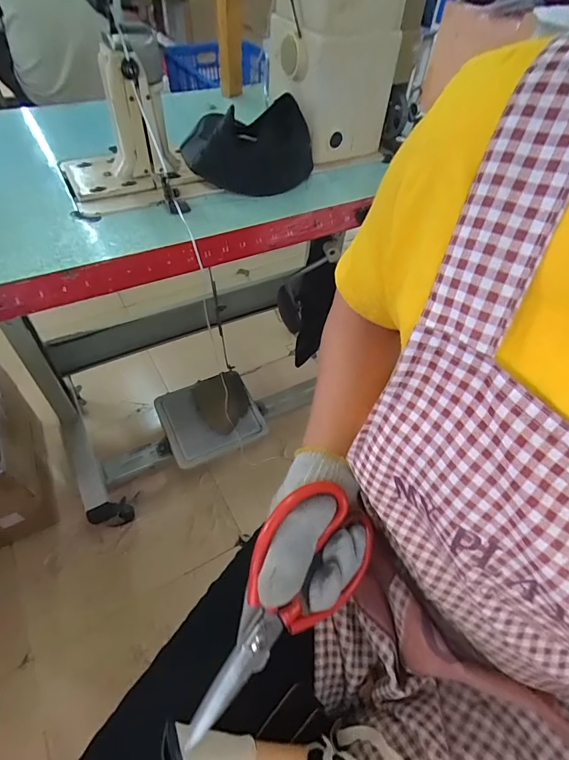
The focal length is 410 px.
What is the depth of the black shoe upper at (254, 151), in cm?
62.0
